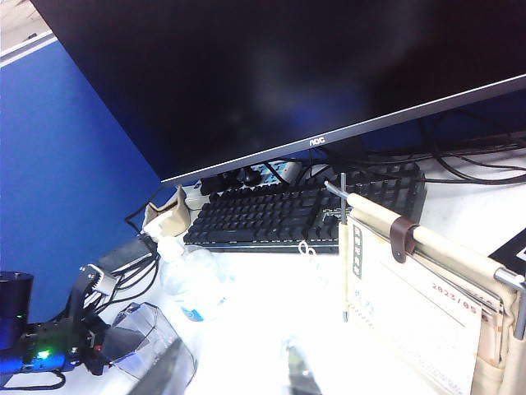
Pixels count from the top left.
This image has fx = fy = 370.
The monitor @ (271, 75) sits 0.491 m from the camera.
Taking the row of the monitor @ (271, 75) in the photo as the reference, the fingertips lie below it.
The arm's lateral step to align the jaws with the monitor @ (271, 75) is 0.005 m to the right.
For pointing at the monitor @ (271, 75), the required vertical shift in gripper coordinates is down.
